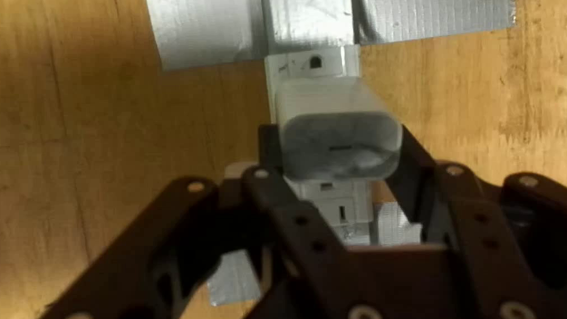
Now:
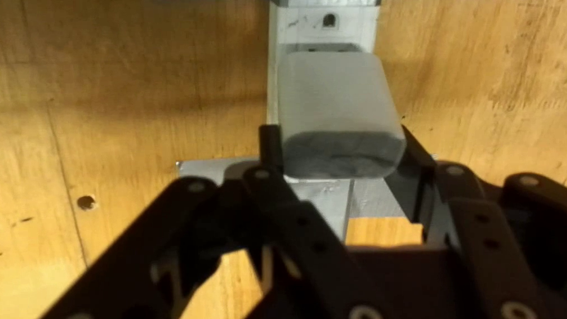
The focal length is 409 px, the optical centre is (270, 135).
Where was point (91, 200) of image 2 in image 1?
hidden
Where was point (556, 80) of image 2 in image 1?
[565, 106]
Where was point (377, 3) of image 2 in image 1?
[356, 42]
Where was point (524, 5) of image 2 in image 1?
[504, 39]
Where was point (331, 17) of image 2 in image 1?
[317, 59]
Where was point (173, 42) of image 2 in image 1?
[184, 108]
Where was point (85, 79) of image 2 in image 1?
[108, 150]
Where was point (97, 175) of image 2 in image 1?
hidden
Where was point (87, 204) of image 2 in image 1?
hidden
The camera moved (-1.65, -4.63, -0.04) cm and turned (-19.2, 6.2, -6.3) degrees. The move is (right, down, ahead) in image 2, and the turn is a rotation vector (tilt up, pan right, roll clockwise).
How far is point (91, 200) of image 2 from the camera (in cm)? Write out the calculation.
Match in image 1: hidden, so can't triangulate
Depth by eye ≈ 23.0 cm
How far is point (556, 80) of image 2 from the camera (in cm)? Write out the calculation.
Match in image 1: (565, 106)
Lens distortion: small
Without the rotation = (565, 106) rotated by (19.2, -6.2, 6.3) degrees = (528, -1)
Shift in y = -1 − 80 = -81 px
Pixels from centre = -1 − 135 = -136 px
Depth = (focal length × move down − pixels from centre × move ahead) ÷ shift = (409 × (-4.63) − (-136) × (-0.04)) ÷ (-81) = (-1893.67 − 5.44) ÷ (-81) = -1899.11 ÷ (-81) = 23.4 cm
